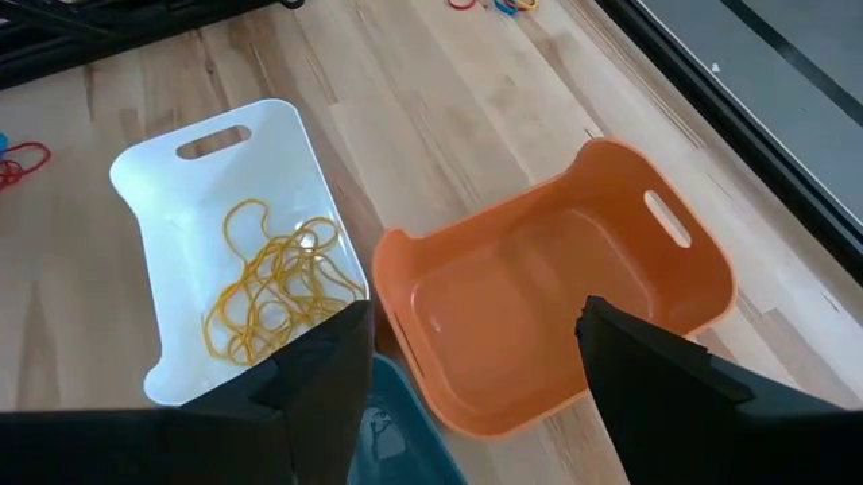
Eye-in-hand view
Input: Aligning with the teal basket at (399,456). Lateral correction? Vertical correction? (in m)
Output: left: 0.039, down: 0.185
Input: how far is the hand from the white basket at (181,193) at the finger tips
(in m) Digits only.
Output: 0.344
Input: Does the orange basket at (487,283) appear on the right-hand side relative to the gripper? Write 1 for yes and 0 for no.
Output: 1
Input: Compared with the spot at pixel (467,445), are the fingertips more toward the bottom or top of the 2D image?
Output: top
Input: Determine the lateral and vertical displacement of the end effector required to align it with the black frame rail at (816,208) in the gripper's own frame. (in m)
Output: right: 0.295, down: 0.042
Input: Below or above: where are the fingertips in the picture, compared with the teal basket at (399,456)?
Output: above
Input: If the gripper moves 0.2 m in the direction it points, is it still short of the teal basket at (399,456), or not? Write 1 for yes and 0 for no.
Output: 0
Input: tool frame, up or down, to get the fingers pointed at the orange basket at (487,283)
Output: down
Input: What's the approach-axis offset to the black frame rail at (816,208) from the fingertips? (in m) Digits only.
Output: 0.246
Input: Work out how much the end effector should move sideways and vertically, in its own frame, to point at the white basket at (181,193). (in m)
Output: left: 0.227, down: 0.033
